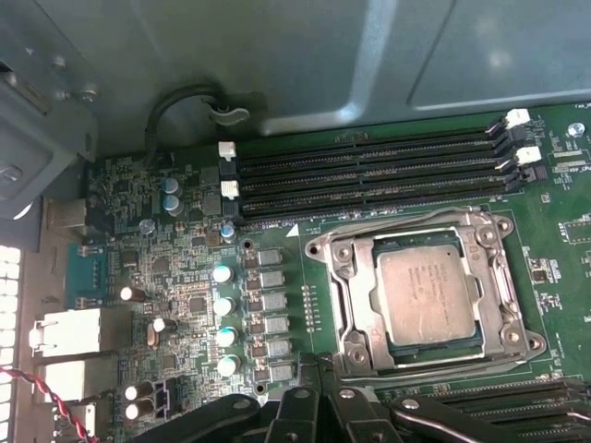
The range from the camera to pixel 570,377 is 16.0 cm.
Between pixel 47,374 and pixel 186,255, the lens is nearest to pixel 47,374.
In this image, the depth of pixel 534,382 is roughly 15.9 cm.
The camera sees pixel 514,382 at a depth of 15.9 cm.
